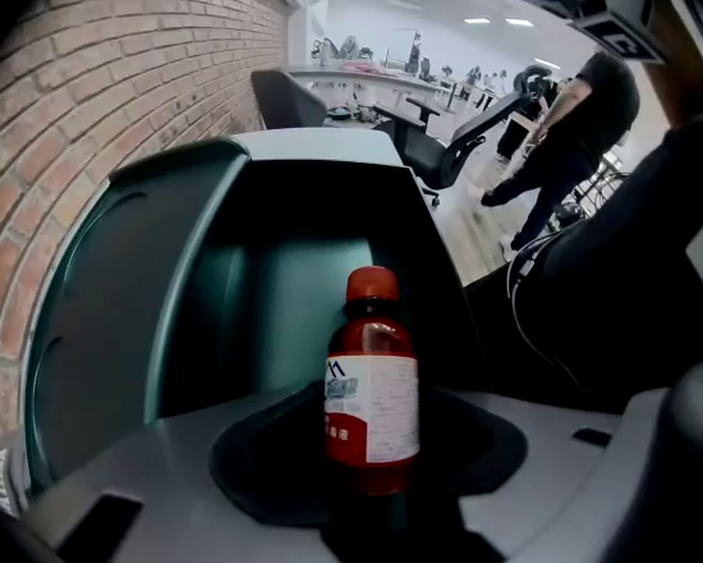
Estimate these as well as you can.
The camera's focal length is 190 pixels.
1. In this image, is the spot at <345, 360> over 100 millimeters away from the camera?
no
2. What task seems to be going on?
A small bottle seems to be being put into or taken out of an open container.
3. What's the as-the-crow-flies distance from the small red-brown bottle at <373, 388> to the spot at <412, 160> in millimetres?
approximately 1081 millimeters
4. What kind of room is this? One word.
Office
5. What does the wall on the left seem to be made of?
It seems to be made of bricks.
